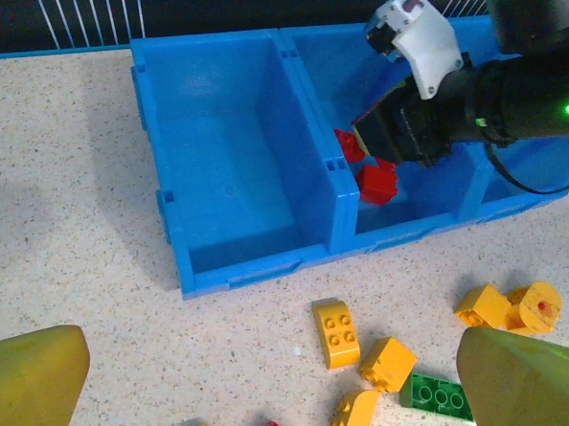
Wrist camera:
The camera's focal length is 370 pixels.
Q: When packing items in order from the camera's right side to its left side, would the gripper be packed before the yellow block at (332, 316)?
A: no
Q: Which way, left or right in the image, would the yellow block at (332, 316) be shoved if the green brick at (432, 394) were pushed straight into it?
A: left
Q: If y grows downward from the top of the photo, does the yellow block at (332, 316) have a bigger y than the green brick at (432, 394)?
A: no
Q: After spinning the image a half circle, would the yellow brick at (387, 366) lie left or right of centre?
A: left
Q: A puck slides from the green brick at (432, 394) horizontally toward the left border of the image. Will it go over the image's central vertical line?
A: yes
